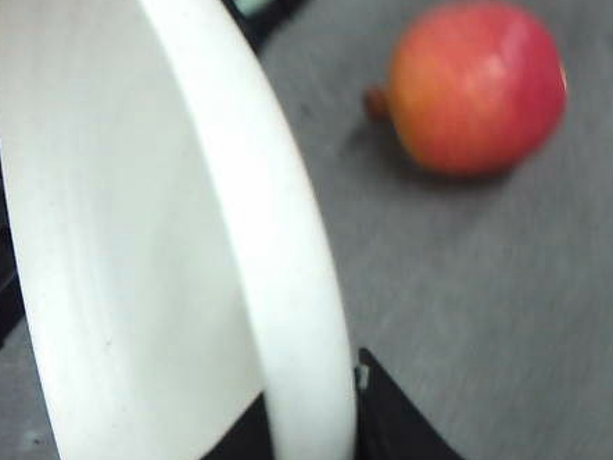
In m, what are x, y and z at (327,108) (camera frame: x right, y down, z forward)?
(0.012, -0.069, 0.358)

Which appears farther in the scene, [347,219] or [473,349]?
[347,219]

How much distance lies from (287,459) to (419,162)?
22.8cm

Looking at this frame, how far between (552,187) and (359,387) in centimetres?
22.4

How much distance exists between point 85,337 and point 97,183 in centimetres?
6.4

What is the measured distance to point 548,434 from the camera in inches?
9.92

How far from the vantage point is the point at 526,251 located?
0.289 m

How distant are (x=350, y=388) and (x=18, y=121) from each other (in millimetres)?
183

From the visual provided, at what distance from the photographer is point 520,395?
0.856 feet

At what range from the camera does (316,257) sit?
82 mm

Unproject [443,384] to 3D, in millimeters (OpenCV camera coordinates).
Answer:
(59, 67, 270)

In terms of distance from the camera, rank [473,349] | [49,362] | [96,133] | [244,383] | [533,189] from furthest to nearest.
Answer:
[533,189]
[473,349]
[49,362]
[96,133]
[244,383]

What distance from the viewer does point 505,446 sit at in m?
0.254

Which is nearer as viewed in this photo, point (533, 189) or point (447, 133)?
point (447, 133)

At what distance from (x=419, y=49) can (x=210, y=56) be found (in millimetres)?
201

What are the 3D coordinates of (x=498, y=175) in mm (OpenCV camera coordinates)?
(95, -27, 310)

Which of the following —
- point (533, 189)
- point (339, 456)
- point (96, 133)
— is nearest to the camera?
point (339, 456)

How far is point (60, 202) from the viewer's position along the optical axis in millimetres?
234

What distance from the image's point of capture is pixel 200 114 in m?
0.079

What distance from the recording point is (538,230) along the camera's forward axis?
292 millimetres

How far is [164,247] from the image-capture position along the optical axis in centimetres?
19.2

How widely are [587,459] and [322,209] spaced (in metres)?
0.163

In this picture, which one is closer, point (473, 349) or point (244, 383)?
point (244, 383)
